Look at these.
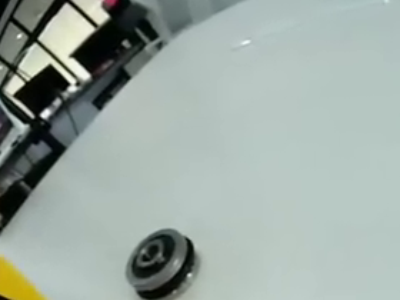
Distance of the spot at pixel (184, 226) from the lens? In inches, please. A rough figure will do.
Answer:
Its depth is about 8 inches.
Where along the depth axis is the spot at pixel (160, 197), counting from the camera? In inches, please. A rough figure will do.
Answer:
It's roughly 10 inches from the lens.
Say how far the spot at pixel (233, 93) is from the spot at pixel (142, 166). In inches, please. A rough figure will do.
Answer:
5 inches or so.
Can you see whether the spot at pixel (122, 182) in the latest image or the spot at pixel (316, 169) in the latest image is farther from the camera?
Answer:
The farther one is the spot at pixel (122, 182) in the latest image.
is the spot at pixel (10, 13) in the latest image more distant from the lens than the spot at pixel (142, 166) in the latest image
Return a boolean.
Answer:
true
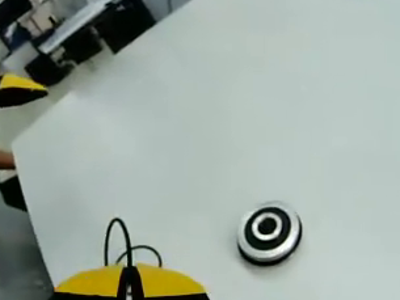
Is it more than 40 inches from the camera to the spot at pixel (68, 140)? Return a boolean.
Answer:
false
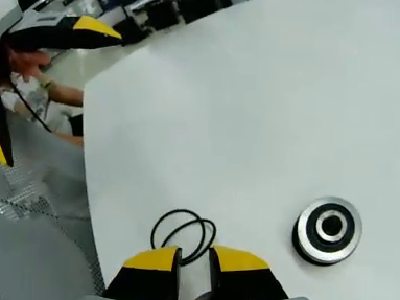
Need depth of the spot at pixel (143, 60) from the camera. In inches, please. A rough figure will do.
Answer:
The depth is 17 inches.
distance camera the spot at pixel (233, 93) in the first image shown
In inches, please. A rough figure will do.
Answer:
The depth is 14 inches.
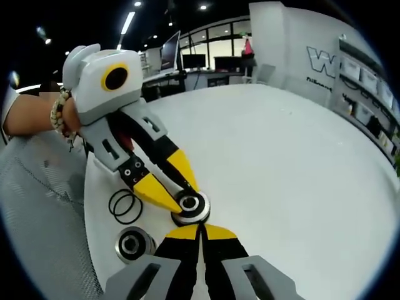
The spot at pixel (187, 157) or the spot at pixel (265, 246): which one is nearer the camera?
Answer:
Closer: the spot at pixel (265, 246)
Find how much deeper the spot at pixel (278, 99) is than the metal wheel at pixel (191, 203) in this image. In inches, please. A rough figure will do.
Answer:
About 15 inches further away.
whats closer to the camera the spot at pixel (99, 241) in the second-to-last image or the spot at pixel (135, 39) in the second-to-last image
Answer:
The closer one is the spot at pixel (99, 241) in the second-to-last image.
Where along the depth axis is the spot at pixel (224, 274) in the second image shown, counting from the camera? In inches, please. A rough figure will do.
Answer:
It's 7 inches away.
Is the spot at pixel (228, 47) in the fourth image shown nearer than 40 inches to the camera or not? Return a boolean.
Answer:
false
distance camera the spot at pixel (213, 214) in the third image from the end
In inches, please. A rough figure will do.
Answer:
That's 9 inches.
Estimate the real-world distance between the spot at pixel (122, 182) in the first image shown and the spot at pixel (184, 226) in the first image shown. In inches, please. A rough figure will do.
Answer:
Roughly 6 inches in a straight line.
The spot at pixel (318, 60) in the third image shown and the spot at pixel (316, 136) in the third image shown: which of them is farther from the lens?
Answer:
It's the spot at pixel (318, 60) in the third image shown.
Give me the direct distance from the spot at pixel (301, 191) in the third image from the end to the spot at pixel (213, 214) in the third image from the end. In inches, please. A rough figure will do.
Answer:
Estimated: 3 inches.
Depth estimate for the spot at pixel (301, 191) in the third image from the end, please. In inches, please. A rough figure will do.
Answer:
8 inches.
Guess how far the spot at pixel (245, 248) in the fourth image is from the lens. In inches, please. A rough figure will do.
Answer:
Estimated at 4 inches.
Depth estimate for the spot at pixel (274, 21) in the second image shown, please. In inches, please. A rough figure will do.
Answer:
Around 16 inches.
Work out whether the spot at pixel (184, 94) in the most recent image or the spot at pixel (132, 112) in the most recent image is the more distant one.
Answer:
The more distant is the spot at pixel (184, 94) in the most recent image.
